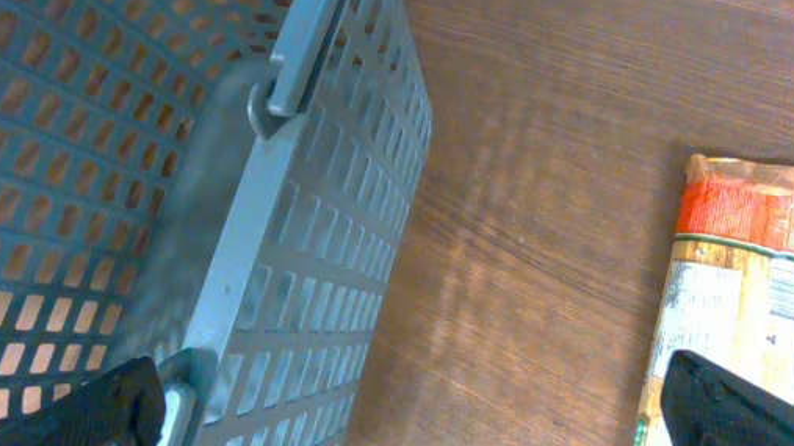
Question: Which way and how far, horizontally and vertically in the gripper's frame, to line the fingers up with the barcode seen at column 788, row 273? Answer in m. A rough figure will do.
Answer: 0.24 metres right; 0.11 metres down.

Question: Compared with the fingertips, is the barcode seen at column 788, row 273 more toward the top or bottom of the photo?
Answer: Top.

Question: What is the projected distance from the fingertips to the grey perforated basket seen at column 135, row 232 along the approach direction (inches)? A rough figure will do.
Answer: 13 inches.

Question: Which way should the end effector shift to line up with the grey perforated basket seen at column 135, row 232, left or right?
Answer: Left.

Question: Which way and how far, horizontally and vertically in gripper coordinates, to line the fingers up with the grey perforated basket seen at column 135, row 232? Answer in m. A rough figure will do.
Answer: 0.25 metres left; 0.15 metres down.

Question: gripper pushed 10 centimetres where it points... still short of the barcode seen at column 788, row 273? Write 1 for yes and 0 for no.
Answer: 1

